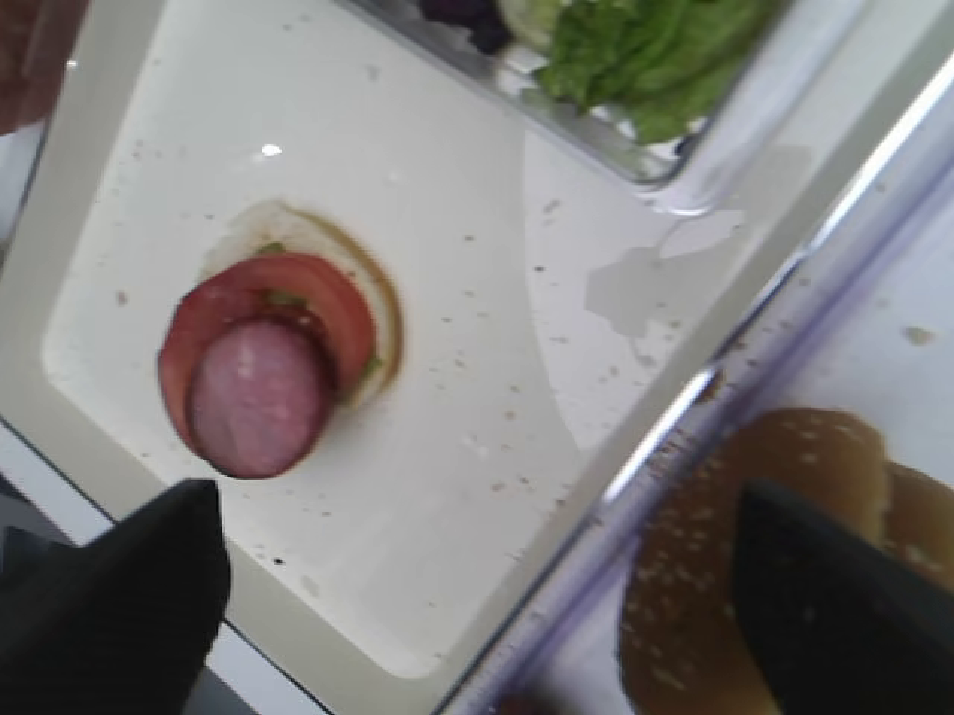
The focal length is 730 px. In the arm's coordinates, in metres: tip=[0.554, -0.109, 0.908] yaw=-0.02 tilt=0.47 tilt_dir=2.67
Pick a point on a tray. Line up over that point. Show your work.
Tray: pixel (683, 182)
Going straight down, the gripper lands at: (643, 372)
Gap right in the picture ≈ 0.010 m
Gap up in the picture ≈ 0.060 m
Picture right, in the arm's axes = (cos(yaw), sin(yaw)) = (cos(-0.02), sin(-0.02)) = (1.000, -0.020)
Picture up, in the arm's axes = (-sin(yaw), cos(yaw)) = (0.020, 1.000)
Move = gap right × picture right + gap up × picture up = 0.010 × (1.000, -0.020) + 0.060 × (0.020, 1.000) = (0.011, 0.060) m
Target = tip + move = (0.554, -0.109) + (0.011, 0.060) = (0.565, -0.049) m
Distance to move = √(0.011² + 0.060²) = 0.061 m
Already lined up (within 0.02 m)? 0.061 ≥ 0.02, so no
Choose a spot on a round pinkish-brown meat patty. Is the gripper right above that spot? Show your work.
Round pinkish-brown meat patty: pixel (263, 393)
Going straight down, the gripper lands at: (643, 372)
Gap right in the picture ≈ -0.115 m
Gap up in the picture ≈ -0.009 m
Picture right, in the arm's axes = (cos(yaw), sin(yaw)) = (cos(-0.02), sin(-0.02)) = (1.000, -0.020)
Picture up, in the arm's axes = (-sin(yaw), cos(yaw)) = (0.020, 1.000)
Move = gap right × picture right + gap up × picture up = -0.115 × (1.000, -0.020) + (-0.009) × (0.020, 1.000) = (-0.115, -0.007) m
Target = tip + move = (0.554, -0.109) + (-0.115, -0.007) = (0.439, -0.116) m
Distance to move = √((-0.115)² + (-0.007)²) = 0.115 m
Lined up (within 0.02 m)? 0.115 ≥ 0.02, so no
